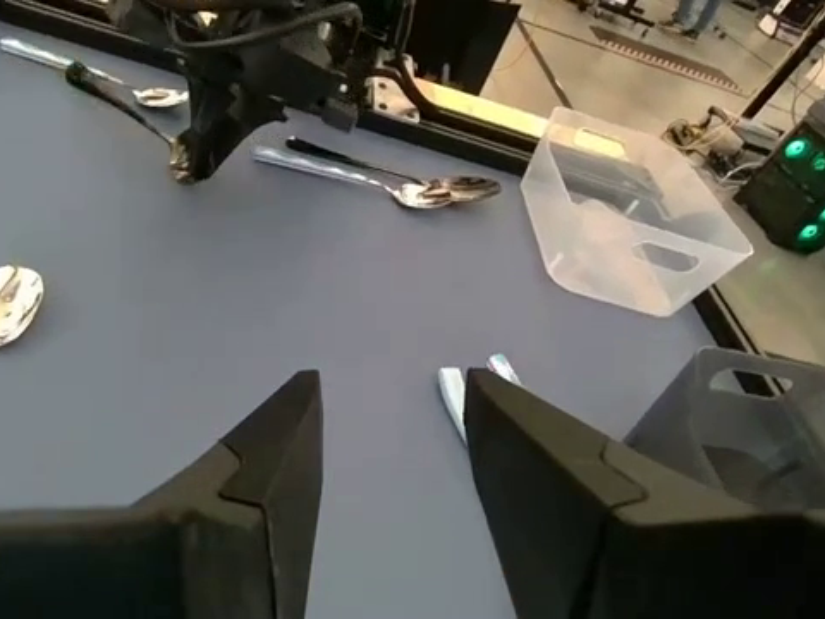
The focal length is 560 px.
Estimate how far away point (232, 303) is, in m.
0.366
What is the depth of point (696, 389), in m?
0.326
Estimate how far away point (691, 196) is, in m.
0.528
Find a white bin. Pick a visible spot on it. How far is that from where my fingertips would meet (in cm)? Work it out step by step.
Where the fingertips would meet: pixel (387, 406), depth ≈ 10.9 cm
White bin: pixel (641, 239), depth ≈ 43.1 cm
Forward = object depth − fingertip depth = 43.1 − 10.9 = 32.2 cm
Right of the fingertips ≈ 22.8 cm
Down from the fingertips ≈ -7.3 cm
Total distance = √(forward² + right² + down²) = √(32.2² + 22.8² + (-7.3)²) = 40.1 cm
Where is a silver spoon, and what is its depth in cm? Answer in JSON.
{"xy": [416, 196], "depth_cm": 50.1}
